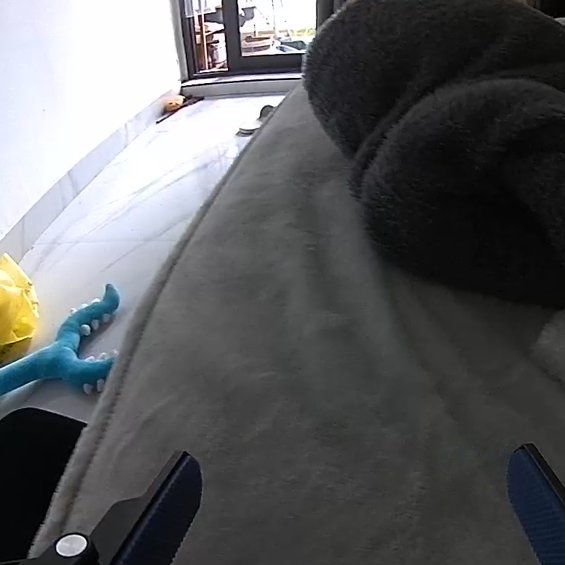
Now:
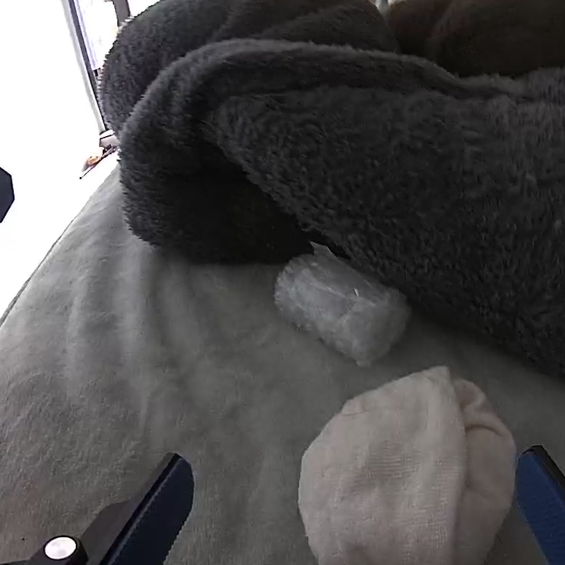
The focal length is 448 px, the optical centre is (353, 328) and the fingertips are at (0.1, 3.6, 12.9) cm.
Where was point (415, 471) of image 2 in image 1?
out of view
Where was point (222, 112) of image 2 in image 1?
[547, 163]
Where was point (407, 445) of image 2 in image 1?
out of view
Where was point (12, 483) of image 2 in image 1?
[267, 510]
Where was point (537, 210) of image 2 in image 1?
out of view
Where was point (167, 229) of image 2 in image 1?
[419, 242]
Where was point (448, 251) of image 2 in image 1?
out of view
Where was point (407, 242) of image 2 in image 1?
out of view
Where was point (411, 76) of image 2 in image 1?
out of view
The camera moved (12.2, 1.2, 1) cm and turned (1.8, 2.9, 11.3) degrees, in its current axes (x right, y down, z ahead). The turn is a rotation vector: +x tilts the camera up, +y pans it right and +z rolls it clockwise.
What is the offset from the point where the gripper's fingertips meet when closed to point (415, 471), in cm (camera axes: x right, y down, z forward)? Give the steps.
In image 1: out of view, so can't triangulate
Estimated depth ≈ 11.4 cm
Right of the camera ≈ 1.6 cm
Down from the camera ≈ 3.8 cm
Offset = (right, down, depth) − fingertips = (1.6, 3.8, 11.4) − (0.1, 3.6, 12.9) = (1.5, 0.2, -1.5) cm
Would the fingertips close on that exact spot? yes
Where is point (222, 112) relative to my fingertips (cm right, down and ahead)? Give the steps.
In image 1: (547, 163)
Lens distortion: too large to triangulate
Estimated depth ≈ 17.8 cm
Right of the camera ≈ -5.9 cm
Down from the camera ≈ -9.7 cm
Offset = (right, down, depth) − fingertips = (-5.9, -9.7, 17.8) − (0.1, 3.6, 12.9) = (-6.0, -13.3, 4.9) cm
Would the fingertips close on that exact spot? no
